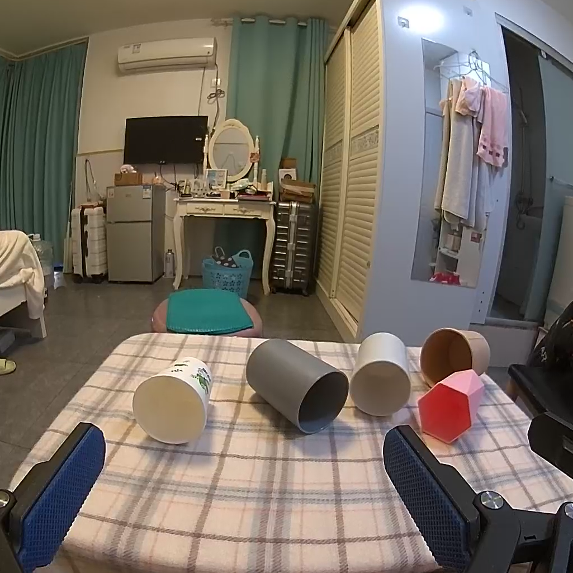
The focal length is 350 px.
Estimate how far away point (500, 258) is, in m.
1.382
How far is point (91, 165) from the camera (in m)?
2.760
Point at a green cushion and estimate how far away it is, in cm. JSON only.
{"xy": [204, 311], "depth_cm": 80.4}
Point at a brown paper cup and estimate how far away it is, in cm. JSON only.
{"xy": [449, 349], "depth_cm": 43.7}
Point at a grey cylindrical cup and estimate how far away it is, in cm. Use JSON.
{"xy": [303, 387], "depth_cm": 31.8}
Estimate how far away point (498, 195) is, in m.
1.250
